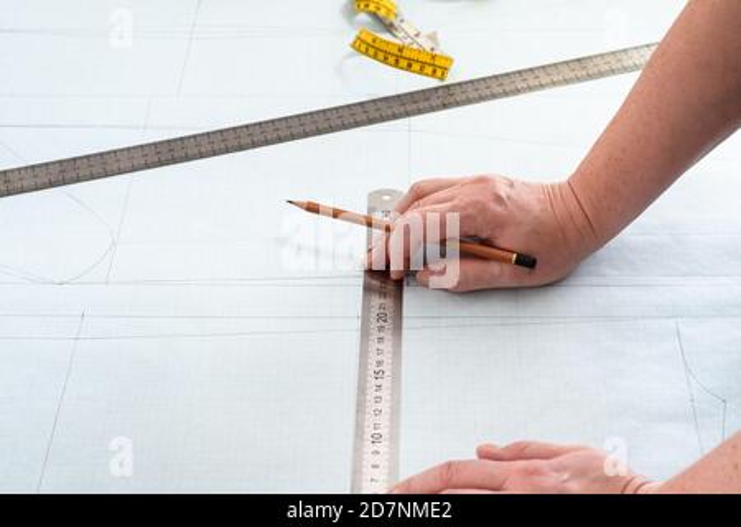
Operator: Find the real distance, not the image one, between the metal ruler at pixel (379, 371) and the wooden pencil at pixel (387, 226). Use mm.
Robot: Around 113 mm
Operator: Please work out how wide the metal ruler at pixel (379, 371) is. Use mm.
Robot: Around 28 mm
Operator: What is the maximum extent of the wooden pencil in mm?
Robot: Around 183 mm
